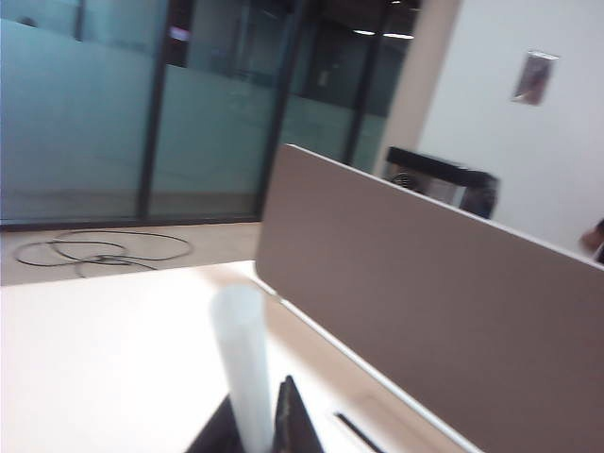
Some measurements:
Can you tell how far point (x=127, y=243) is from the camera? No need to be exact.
9 ft

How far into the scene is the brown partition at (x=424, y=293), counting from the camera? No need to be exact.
2 ft

